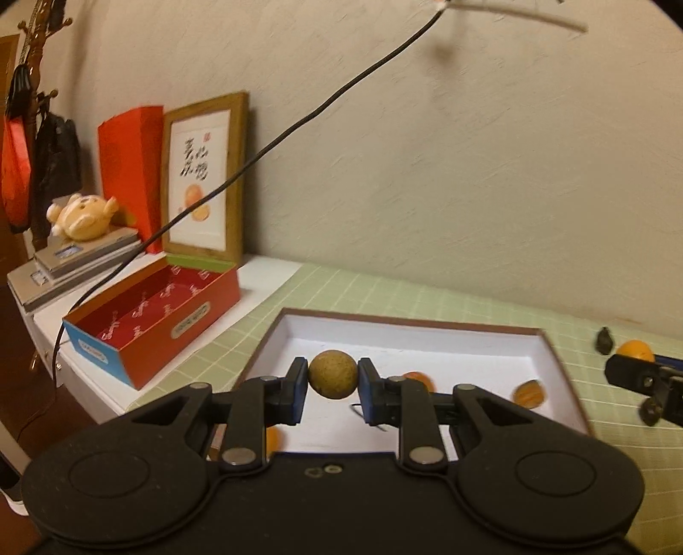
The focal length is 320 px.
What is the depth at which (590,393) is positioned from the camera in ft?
0.93

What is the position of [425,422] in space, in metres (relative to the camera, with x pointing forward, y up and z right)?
(0.074, -0.034, 0.023)

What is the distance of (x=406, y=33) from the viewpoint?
378mm

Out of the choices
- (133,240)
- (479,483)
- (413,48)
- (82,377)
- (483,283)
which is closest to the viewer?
(479,483)

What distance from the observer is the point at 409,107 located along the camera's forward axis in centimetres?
43.9

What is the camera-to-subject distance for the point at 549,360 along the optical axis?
0.30 meters

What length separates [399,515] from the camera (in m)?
0.04

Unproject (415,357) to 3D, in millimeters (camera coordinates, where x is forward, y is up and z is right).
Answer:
(367, -82, 95)

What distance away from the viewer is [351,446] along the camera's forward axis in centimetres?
26.0

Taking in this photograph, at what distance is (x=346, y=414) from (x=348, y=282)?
0.907 feet

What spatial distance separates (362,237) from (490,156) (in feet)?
0.88

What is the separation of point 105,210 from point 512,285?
90.8cm

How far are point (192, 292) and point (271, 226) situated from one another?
0.715 ft

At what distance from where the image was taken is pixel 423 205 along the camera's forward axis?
501 millimetres

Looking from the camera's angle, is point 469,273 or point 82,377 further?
point 469,273

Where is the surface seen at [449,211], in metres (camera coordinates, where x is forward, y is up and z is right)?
(0.487, 0.127, 0.187)

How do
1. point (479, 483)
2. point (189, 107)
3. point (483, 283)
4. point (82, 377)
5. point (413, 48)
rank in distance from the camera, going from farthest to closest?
point (189, 107), point (483, 283), point (413, 48), point (82, 377), point (479, 483)

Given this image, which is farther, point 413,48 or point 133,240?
point 133,240

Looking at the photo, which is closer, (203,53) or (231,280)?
(231,280)

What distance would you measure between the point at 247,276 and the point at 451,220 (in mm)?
377

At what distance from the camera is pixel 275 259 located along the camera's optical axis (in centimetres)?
64.1

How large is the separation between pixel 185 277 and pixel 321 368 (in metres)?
0.47

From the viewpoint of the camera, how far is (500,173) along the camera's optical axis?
1.398 ft
